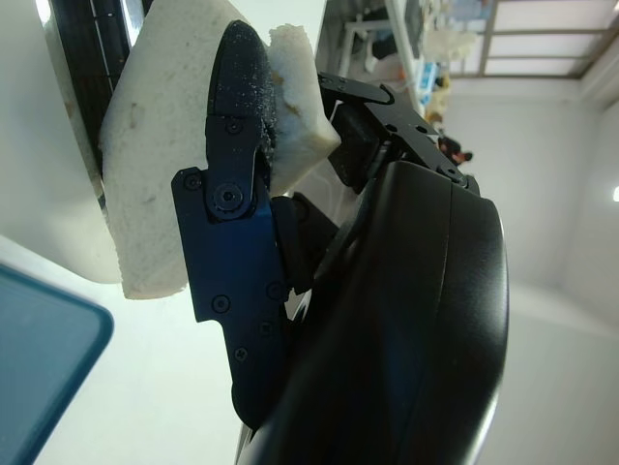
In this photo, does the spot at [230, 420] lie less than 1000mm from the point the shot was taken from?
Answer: yes
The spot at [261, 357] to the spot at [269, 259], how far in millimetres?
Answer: 22mm
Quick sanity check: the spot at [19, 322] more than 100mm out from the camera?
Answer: yes
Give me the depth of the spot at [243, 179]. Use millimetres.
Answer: 70mm
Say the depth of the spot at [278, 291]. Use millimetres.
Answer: 68mm
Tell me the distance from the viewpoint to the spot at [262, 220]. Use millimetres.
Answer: 69mm
